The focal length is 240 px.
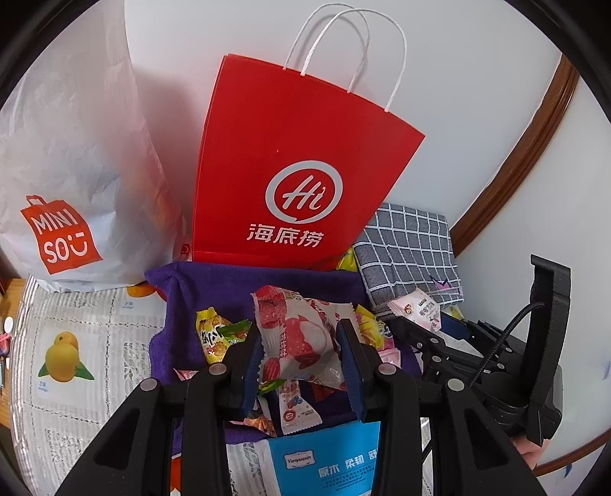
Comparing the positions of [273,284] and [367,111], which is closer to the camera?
[367,111]

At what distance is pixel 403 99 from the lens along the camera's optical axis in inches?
10.56

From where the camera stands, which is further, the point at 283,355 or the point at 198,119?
the point at 198,119

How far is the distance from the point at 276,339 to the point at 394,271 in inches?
12.99

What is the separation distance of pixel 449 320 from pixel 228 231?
0.257 metres

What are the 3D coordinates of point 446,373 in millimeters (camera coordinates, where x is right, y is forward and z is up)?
(92, 117, -69)

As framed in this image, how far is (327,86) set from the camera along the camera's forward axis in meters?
0.152

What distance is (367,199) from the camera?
27.2 centimetres

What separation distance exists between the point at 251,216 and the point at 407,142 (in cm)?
19.3

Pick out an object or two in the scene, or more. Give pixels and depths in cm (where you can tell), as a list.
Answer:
- white Miniso plastic bag (72, 183)
- blue tissue pack (328, 461): 15.5 cm
- red Hi paper bag (301, 167): 21.2 cm
- fruit-print cover (65, 355)
- purple cloth (237, 290): 30.0 cm
- red-and-white strawberry snack packet (298, 340): 9.7 cm

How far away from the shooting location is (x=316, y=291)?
347 millimetres

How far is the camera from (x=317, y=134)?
0.617ft

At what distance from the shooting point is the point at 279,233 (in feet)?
0.922

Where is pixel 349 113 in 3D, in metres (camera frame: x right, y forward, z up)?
(0.044, 0.177, 0.136)

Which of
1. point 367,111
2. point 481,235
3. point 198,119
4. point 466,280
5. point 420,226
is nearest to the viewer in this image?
point 367,111

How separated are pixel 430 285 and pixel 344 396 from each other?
29.1 centimetres

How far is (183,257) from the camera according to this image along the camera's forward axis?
302mm

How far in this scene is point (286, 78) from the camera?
0.460ft
